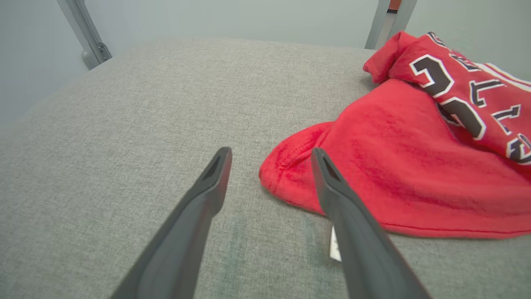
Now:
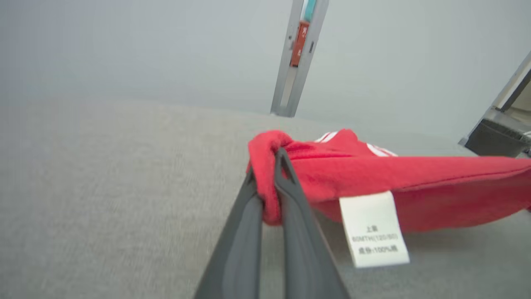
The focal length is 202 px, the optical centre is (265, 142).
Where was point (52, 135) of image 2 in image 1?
[181, 64]
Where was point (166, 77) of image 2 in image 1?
[256, 24]
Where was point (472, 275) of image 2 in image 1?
out of view
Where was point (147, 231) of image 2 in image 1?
[276, 133]
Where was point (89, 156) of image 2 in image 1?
[214, 78]
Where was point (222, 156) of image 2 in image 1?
[333, 80]
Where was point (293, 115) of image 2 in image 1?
hidden
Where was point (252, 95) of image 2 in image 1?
[343, 38]
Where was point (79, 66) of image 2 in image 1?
[181, 21]
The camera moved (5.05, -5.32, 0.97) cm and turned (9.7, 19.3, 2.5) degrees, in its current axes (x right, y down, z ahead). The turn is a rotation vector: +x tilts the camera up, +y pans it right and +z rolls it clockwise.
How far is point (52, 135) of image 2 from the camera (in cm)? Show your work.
In image 1: (181, 64)
Lens distortion: too large to triangulate
Depth ~ 24.7 cm
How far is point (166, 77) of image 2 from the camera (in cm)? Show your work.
In image 1: (256, 24)
Lens distortion: small
With the camera's turn undone = (256, 24) rotated by (-9.7, -19.3, -2.5) degrees = (183, 61)
Shift in x = 183 - 166 = 17 px
Pixels from centre = 183 - 265 = -82 px
Depth = (focal length * move right - pixels from centre * move ahead) / shift = (202 * 5.05 - (-82) * 0.97) / 17 = (1020.1 - (-79.54)) / 17 = 1099.64 / 17 = 64.7 cm
